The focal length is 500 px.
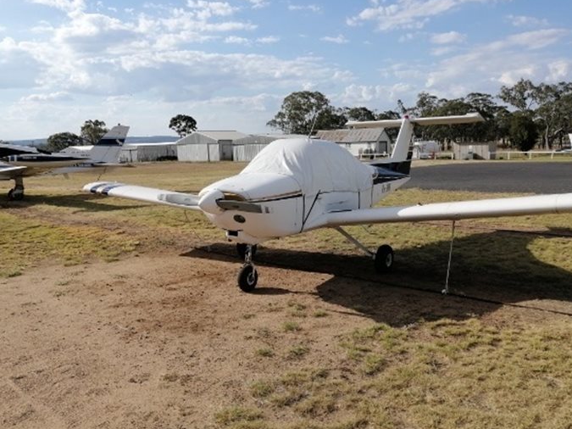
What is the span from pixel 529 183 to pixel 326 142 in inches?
647

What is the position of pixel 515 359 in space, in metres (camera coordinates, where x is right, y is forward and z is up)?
(2.36, 5.07, -1.49)

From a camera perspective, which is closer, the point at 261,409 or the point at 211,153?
the point at 261,409

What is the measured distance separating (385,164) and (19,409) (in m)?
8.96

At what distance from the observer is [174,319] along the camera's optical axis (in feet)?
22.0

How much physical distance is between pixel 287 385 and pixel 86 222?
12.4 m

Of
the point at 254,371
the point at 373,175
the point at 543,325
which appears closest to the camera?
the point at 254,371

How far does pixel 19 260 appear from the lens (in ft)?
34.2

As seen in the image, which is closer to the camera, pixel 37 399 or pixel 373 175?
pixel 37 399

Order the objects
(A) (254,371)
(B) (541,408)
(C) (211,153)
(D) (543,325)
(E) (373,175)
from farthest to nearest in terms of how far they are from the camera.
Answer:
(C) (211,153), (E) (373,175), (D) (543,325), (A) (254,371), (B) (541,408)

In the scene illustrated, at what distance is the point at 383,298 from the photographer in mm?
7335

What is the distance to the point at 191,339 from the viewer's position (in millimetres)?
5975

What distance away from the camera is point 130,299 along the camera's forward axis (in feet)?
25.1

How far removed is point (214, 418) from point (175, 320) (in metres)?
2.68

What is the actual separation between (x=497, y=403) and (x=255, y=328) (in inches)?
118

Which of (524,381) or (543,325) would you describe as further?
(543,325)

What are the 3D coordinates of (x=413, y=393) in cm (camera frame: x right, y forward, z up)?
(114, 444, -161)

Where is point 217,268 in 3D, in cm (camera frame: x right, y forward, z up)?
(-129, 948, -102)

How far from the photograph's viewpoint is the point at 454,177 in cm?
2797

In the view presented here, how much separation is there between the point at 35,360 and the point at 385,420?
3.83m

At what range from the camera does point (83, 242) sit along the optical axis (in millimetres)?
12239

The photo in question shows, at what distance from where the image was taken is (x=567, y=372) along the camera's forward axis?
187 inches

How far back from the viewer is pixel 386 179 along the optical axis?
35.6 feet
